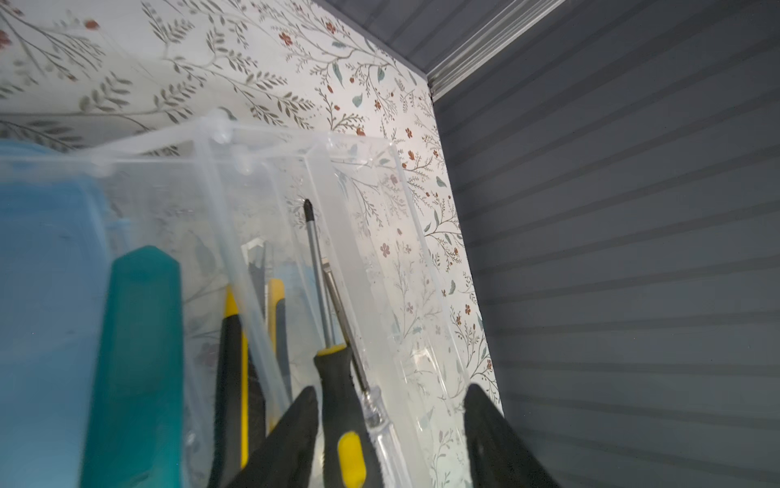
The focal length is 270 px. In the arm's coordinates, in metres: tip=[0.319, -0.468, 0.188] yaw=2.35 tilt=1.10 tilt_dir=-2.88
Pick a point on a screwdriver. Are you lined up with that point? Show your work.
Screwdriver: pixel (350, 470)
Spot straight below the gripper: (321, 397)
Gap right in the image ≈ 0.014 m
Gap up in the image ≈ -0.026 m
Image right, in the arm's axes = (cos(yaw), sin(yaw)) = (cos(2.35), sin(2.35)) = (-0.703, 0.711)
Image up, in the arm's axes = (-sin(yaw), cos(yaw)) = (-0.711, -0.703)
Move = gap right * image right + gap up * image up = 0.014 * (-0.703, 0.711) + (-0.026) * (-0.711, -0.703) = (0.009, 0.028) m
Target = tip + move = (0.319, -0.468) + (0.009, 0.028) = (0.328, -0.440) m
Length of the move = sqrt(0.009^2 + 0.028^2) = 0.029 m
Lined up (within 0.02 m)? 0.029 >= 0.02, so no
